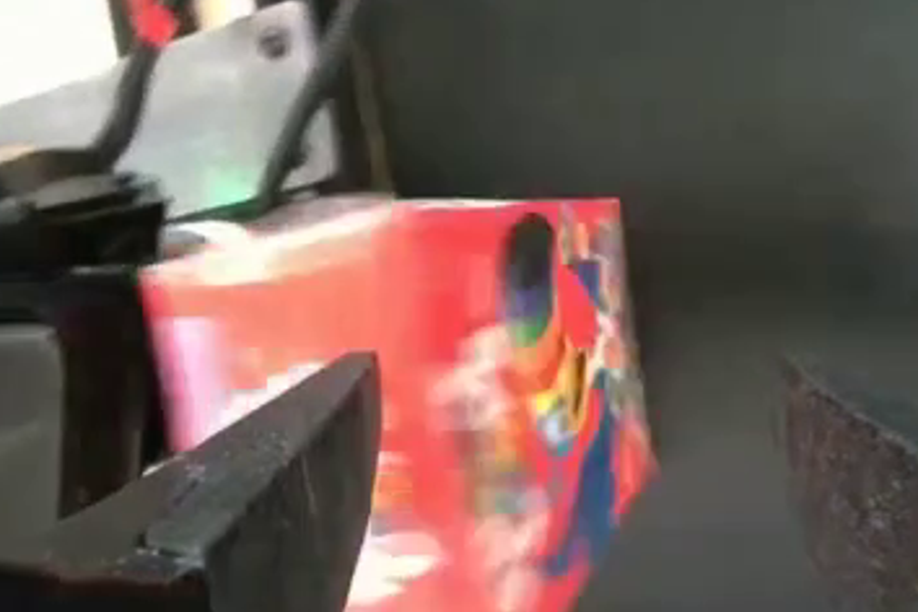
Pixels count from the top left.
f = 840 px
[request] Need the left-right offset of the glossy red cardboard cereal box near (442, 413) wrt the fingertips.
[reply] 19 mm left.
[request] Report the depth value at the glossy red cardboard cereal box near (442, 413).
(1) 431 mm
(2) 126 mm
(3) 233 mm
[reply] (2)
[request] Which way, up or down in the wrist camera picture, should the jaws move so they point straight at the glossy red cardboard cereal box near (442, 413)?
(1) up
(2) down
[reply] (2)
